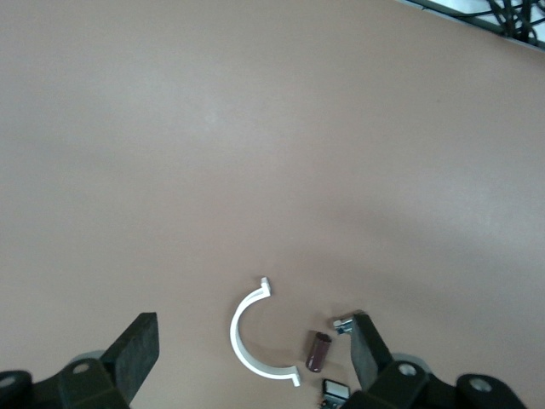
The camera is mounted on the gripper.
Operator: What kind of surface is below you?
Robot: A smooth, plain beige surface
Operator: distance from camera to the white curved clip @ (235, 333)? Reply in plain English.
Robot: It's 57.6 centimetres away.
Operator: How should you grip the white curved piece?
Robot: Close the fingers gently across its thin band so that it doesn't bend or slip.
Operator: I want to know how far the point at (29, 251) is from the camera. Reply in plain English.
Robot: The depth is 60.5 centimetres.
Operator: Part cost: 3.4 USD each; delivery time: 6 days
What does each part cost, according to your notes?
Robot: 3.4 USD
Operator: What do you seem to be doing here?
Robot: I seem to be reaching down to pick up one of the small objects between or near my gripper's fingers.
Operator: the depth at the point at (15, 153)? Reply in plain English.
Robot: It's about 58.2 centimetres away.
